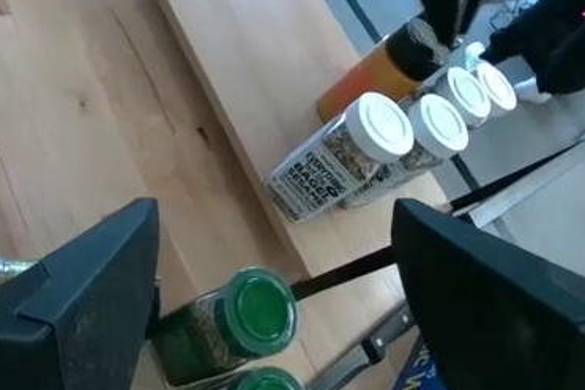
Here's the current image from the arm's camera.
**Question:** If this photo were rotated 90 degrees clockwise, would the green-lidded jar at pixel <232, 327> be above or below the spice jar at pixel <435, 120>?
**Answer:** above

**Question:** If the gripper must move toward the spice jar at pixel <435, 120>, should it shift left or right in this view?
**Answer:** right

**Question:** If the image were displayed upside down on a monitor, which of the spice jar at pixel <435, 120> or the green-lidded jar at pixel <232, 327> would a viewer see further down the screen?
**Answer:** the spice jar

